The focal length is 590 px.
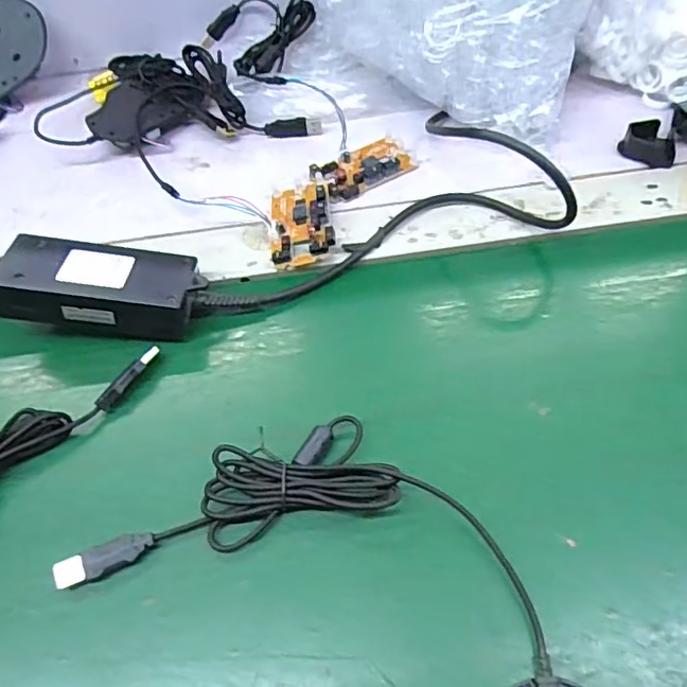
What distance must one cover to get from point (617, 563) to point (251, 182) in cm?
35.3

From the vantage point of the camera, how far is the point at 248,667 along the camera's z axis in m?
0.27

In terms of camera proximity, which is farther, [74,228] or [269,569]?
[74,228]

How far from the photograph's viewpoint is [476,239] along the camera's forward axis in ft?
1.37

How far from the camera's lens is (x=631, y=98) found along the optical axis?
49.6cm

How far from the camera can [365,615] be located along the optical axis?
279 mm

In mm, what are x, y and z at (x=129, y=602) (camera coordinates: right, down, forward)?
(-106, 128, 292)

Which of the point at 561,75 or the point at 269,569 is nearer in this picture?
the point at 269,569

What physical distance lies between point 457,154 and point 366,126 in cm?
7.7

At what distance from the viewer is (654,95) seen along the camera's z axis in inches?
19.18

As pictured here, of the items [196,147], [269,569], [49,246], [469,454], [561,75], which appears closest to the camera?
[269,569]

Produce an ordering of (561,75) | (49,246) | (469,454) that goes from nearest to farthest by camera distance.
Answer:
(469,454) → (49,246) → (561,75)

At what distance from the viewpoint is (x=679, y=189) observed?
0.43 m

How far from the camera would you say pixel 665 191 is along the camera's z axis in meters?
0.43

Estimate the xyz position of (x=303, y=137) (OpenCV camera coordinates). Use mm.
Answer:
(-33, -170, 488)

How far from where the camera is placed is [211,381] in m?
0.36

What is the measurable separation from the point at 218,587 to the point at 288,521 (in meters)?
0.05

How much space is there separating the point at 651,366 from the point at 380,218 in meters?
0.21

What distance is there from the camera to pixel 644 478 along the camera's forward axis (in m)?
0.31

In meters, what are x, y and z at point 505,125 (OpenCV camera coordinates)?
(0.122, -0.164, 0.446)

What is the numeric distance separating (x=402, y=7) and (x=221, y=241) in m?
0.21

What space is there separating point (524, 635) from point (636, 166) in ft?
1.14

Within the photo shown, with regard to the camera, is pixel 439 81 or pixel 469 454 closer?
pixel 469 454
